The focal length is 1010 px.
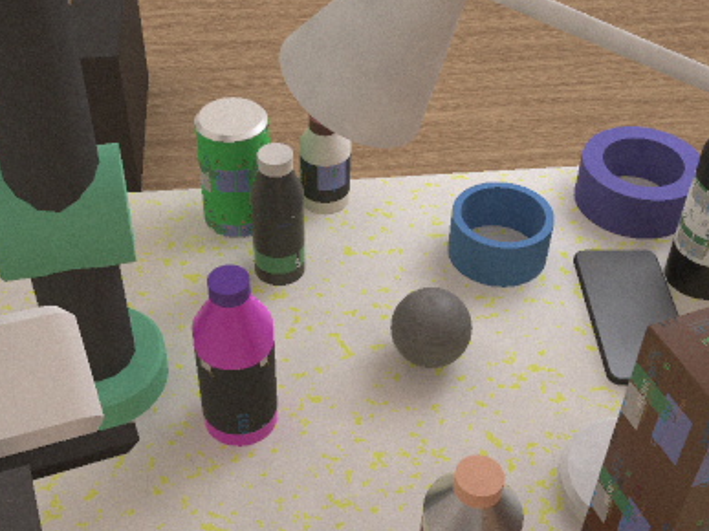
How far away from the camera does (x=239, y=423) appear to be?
764 mm

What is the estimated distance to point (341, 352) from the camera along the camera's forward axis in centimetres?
85.7

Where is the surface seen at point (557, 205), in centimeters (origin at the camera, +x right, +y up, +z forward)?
(19.9, 5.9, 100.1)

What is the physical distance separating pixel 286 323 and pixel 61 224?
0.27 meters

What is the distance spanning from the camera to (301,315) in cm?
88.7

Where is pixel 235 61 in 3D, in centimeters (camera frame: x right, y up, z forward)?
(-34.4, 59.0, 288.0)

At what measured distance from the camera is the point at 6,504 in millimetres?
254

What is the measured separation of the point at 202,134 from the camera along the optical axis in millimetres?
880

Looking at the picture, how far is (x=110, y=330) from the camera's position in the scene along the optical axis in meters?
0.76

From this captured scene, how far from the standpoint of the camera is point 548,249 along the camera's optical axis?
93.0cm

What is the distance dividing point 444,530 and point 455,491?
2.6cm

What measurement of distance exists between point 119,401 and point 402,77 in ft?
1.25

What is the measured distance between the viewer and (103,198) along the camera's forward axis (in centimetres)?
66.7

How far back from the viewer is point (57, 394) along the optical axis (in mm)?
277

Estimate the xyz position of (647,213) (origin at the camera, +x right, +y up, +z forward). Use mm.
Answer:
(270, 49, 947)
